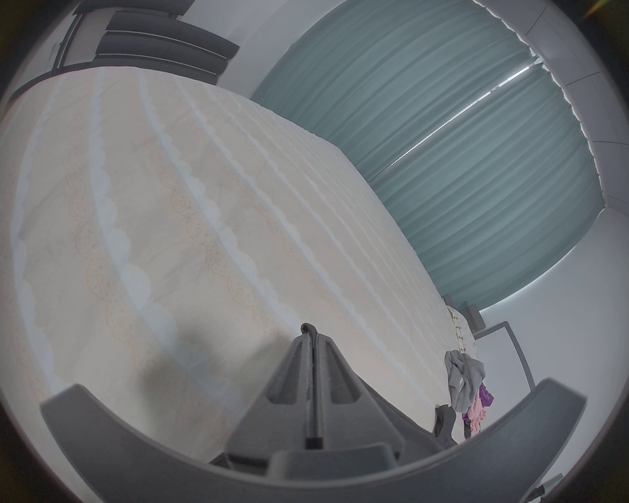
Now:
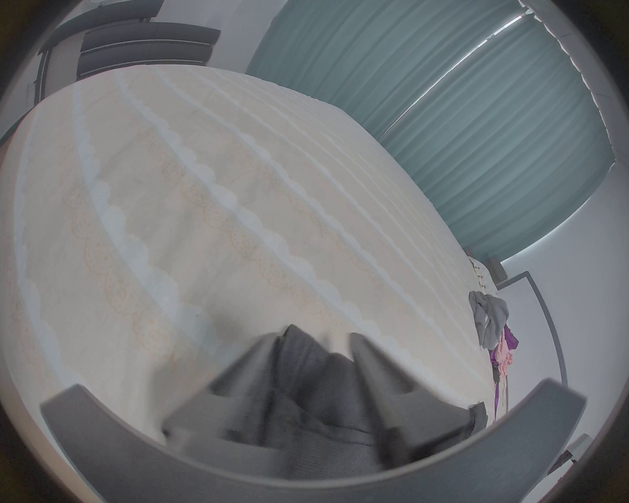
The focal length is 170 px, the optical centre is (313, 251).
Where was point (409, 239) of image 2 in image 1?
[388, 310]
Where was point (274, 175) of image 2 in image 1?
[216, 244]
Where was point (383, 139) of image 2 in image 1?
[375, 181]
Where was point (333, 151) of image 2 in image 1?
[314, 200]
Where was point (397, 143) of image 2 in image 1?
[389, 187]
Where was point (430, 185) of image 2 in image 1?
[416, 231]
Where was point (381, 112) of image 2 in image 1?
[377, 154]
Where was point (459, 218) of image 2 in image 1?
[443, 266]
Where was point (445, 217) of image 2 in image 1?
[428, 263]
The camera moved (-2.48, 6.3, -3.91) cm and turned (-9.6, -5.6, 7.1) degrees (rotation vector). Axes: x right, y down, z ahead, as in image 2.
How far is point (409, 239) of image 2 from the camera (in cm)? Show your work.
Same point in image 1: (388, 310)
Lens distortion: too large to triangulate
Estimated depth: about 31.4 cm
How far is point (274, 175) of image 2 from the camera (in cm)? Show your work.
Same point in image 1: (216, 244)
Lens distortion: too large to triangulate
Estimated depth: about 16.8 cm
